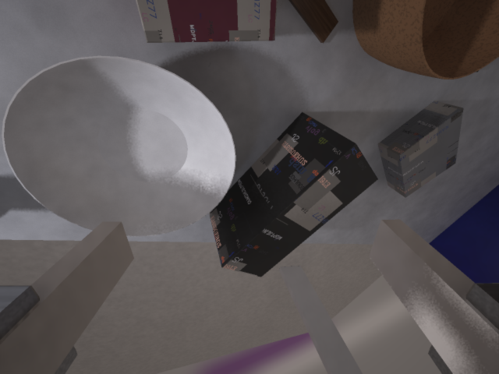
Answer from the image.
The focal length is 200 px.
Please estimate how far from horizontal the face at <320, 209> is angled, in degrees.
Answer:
0
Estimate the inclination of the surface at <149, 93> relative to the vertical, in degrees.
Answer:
54
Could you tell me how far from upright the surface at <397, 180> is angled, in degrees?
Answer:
0
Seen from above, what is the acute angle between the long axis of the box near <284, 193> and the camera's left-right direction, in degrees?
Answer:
45
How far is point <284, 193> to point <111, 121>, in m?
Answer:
0.220
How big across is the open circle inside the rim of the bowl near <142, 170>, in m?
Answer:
0.209
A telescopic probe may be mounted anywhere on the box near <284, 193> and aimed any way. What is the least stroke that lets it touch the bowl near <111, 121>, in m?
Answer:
0.036
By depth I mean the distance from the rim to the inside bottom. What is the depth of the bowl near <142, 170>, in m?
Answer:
0.053
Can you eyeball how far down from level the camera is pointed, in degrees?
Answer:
49
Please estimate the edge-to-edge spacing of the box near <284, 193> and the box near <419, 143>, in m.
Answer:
0.124
